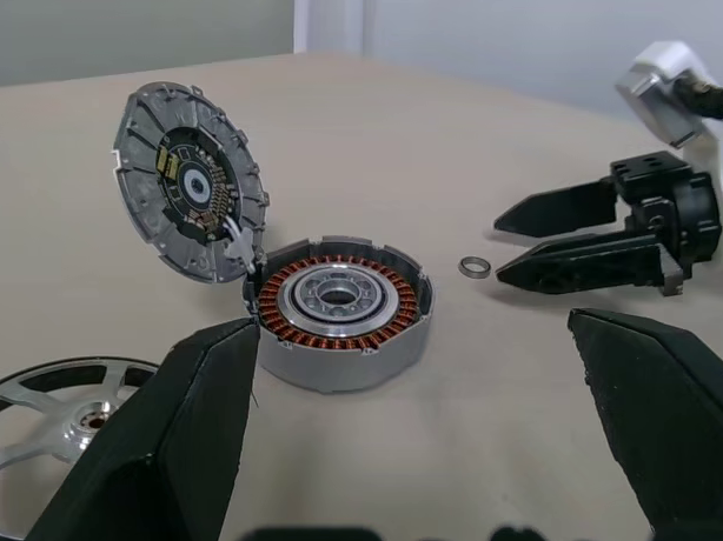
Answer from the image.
Q1. camera to point 684,441 distance pls
A1. 6.7 cm

Q2. whats closer to the camera point 506,245 or point 220,392
A2. point 220,392

Q3. What's the depth of point 236,209 in this frame?
A3. 21.2 cm

Q4. Please report how much more distance separates the camera from point 698,261 than from point 486,491.
A4. 5.8 cm

